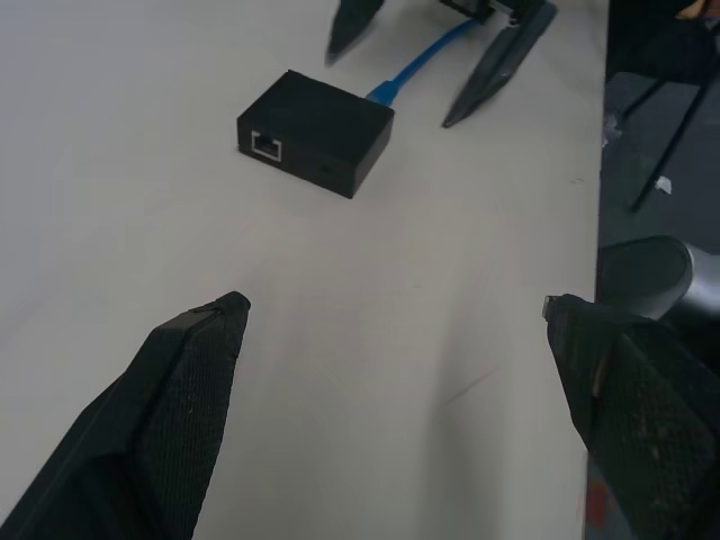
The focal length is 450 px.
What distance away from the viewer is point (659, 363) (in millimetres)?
66

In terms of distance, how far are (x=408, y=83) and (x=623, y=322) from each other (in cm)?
19.0

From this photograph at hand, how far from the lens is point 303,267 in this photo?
0.165 meters

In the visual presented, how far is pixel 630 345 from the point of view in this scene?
0.231 ft

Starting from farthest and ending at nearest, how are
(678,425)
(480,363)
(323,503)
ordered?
(480,363) → (323,503) → (678,425)

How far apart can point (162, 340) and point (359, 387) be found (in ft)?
0.270

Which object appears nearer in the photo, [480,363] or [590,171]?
[480,363]

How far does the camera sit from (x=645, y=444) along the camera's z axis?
6.6 cm

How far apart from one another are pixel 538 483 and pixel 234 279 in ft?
0.394

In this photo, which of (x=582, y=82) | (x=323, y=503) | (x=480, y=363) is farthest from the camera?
(x=582, y=82)

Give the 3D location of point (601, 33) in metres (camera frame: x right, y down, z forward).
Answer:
(0.163, -0.162, 0.296)

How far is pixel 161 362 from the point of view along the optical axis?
0.221ft

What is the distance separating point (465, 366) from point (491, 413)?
0.057 ft

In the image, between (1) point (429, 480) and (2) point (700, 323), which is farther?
(2) point (700, 323)

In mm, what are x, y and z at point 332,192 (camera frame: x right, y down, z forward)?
(-12, -33, 188)

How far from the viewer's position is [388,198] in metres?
0.190

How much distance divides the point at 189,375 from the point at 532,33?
227mm

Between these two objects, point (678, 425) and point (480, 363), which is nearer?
point (678, 425)

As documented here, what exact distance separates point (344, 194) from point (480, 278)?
0.065 metres

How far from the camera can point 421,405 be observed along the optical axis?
0.474ft

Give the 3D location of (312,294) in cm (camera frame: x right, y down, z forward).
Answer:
(-1.7, 0.8, 16.0)

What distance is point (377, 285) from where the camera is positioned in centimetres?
16.5

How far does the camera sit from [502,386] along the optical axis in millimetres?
152
